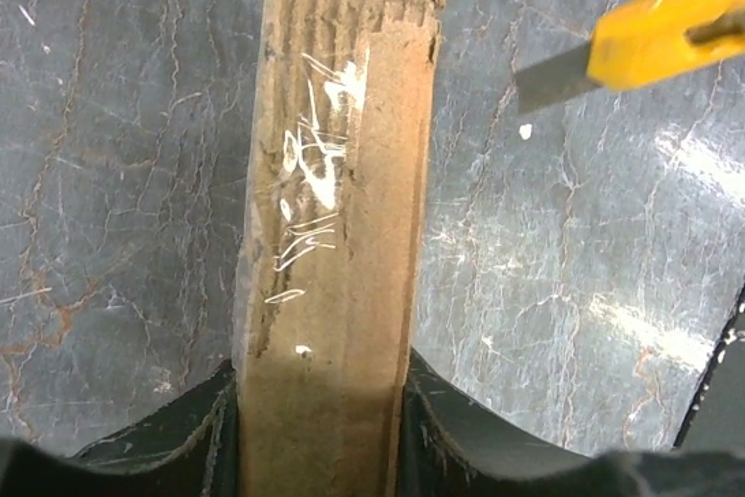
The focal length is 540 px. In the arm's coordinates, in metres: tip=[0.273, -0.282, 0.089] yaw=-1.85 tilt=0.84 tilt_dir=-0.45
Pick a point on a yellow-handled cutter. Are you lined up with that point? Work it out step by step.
Yellow-handled cutter: pixel (697, 22)
Where the gripper would land if it went straight down: (323, 349)
Offset right in the picture ≈ 0.058 m
Offset up in the picture ≈ 0.067 m
Picture right, in the arm's axes = (cos(yaw), sin(yaw)) = (cos(-1.85), sin(-1.85)) = (-0.276, -0.961)
Picture up, in the arm's axes = (-sin(yaw), cos(yaw)) = (0.961, -0.276)
Move = offset right * picture right + offset up * picture up = 0.058 * (-0.276, -0.961) + 0.067 * (0.961, -0.276) = (0.048, -0.074) m
New position = tip + move = (0.273, -0.282) + (0.048, -0.074) = (0.321, -0.356) m
Length of the move = sqrt(0.048^2 + (-0.074)^2) = 0.088 m
Lined up (within 0.02 m)? 0.088 >= 0.02, so no
